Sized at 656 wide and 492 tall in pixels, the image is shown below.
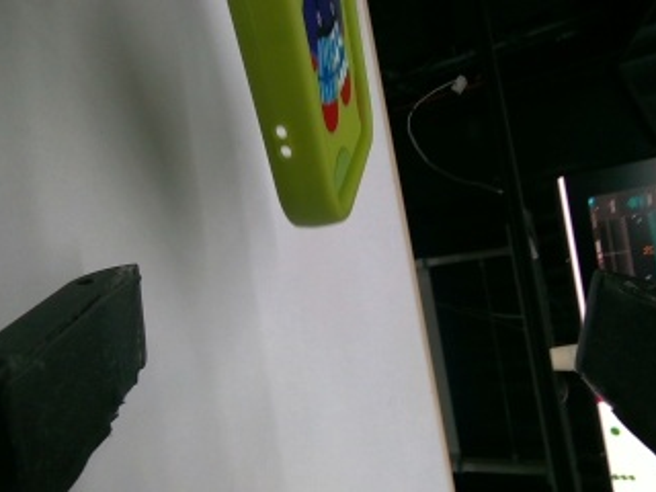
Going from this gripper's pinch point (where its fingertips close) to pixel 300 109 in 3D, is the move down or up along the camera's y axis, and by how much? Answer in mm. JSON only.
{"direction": "up", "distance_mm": 38}

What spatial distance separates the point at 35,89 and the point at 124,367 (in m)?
0.085

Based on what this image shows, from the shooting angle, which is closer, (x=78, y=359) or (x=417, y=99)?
(x=78, y=359)

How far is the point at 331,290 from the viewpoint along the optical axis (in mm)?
259

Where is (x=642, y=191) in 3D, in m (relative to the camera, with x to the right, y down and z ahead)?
(0.991, -0.171, 1.423)

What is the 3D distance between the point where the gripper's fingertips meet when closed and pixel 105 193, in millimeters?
78

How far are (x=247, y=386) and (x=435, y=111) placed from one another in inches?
64.85

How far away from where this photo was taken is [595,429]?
5.550 feet

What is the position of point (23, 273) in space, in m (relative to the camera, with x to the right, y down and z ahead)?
(-0.074, 0.007, 0.106)

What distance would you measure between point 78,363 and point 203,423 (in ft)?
0.319

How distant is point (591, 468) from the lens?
1.716 metres

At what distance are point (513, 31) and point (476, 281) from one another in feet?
3.205

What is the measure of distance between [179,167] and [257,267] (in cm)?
5.7

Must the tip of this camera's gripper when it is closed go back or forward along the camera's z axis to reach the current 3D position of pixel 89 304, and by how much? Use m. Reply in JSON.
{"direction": "back", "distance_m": 0.045}

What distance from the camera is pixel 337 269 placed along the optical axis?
0.889 feet

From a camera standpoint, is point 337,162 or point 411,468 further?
point 411,468

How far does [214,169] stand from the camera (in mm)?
179

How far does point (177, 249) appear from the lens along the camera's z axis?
0.154 metres

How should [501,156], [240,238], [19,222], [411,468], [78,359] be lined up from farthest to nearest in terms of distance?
[501,156], [411,468], [240,238], [19,222], [78,359]

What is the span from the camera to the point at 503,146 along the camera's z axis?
3.625 ft

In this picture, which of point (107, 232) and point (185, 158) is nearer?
point (107, 232)

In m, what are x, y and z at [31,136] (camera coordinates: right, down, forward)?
(-0.077, -0.029, 0.113)

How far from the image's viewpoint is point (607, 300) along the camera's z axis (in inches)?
3.30

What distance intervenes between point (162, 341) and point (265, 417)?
64 mm

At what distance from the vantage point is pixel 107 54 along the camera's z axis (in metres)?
0.140

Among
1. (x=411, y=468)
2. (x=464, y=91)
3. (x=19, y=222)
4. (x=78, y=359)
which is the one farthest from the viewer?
(x=464, y=91)

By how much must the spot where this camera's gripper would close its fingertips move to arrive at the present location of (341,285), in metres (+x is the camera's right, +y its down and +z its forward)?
(0.002, 0.016, 0.159)
